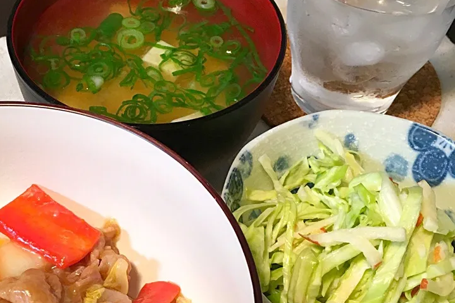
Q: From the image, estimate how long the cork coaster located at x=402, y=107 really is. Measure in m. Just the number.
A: 0.092
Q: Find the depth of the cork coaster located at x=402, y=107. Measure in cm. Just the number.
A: 49.3
